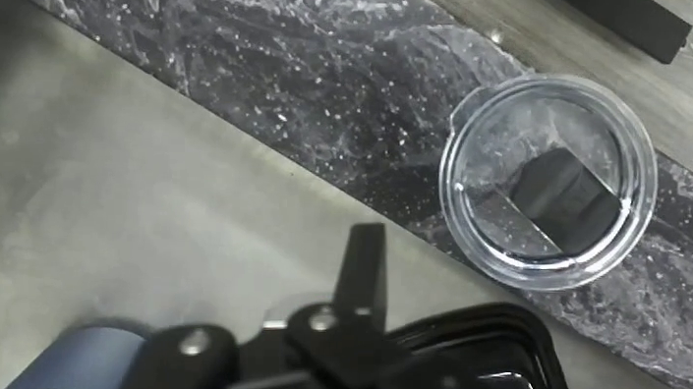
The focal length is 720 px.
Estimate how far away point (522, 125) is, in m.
0.297
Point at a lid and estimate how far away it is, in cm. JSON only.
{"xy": [546, 166], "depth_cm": 29.4}
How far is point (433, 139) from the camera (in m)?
0.299
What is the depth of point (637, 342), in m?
0.319
